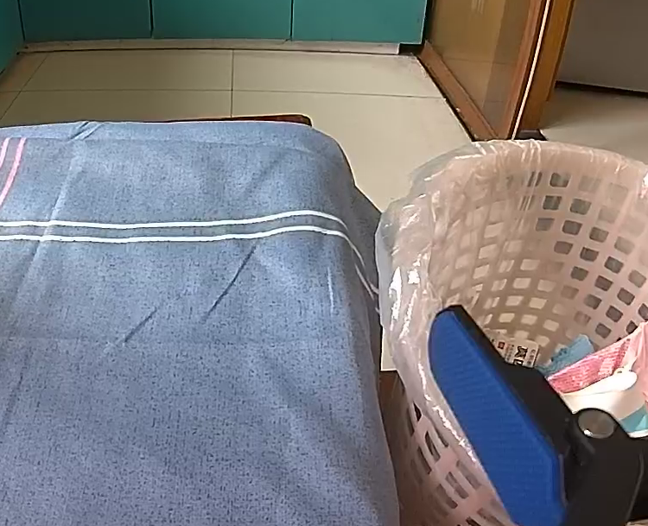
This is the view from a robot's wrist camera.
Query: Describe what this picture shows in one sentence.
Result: A surface covered with a blue-grey cloth stands beside a pale slotted plastic basket lined with a clear bag, with a blue and black gripper in front and a tiled floor and teal panels behind.
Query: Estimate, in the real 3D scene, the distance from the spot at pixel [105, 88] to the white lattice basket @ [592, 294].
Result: 129.0 cm
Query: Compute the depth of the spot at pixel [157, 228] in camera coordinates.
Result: 31.4 cm
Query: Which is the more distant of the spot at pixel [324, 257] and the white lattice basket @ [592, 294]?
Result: The white lattice basket @ [592, 294]
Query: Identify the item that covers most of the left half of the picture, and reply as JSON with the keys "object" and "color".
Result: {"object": "cloth with white stripes", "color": "blue-grey"}
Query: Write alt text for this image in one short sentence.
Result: A lined plastic waste basket next to a cloth-covered surface in a tiled room.
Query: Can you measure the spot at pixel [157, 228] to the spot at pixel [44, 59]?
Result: 139.8 cm
